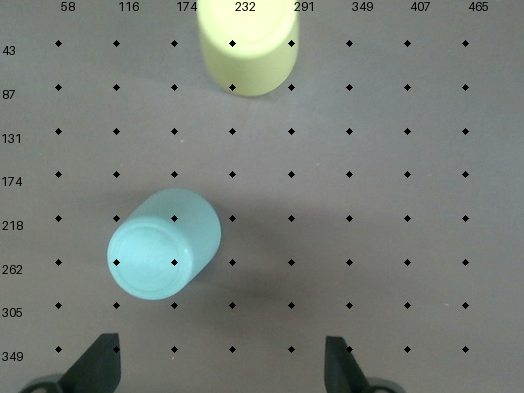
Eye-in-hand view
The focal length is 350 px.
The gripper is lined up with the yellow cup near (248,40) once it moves 1cm right and 16cm up.
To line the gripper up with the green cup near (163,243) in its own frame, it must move 4cm up.
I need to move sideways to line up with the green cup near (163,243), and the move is 4cm left.
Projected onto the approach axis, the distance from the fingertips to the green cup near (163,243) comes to 6cm.
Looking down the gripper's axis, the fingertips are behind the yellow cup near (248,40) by 5cm.
